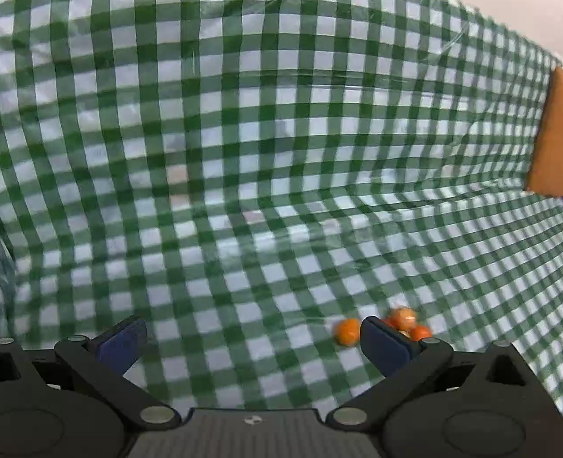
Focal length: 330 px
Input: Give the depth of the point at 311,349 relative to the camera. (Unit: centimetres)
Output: The camera is 44.6 cm from the point at 311,349.
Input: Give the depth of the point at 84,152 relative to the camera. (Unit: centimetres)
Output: The camera is 41.2 cm from the point at 84,152.
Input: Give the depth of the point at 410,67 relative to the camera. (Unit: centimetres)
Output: The camera is 52.1 cm from the point at 410,67.
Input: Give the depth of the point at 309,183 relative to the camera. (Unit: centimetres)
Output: The camera is 61.3 cm from the point at 309,183.
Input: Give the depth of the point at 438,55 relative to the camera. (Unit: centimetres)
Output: The camera is 52.3 cm from the point at 438,55.
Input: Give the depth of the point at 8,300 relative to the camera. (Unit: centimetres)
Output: The camera is 37.7 cm from the point at 8,300.
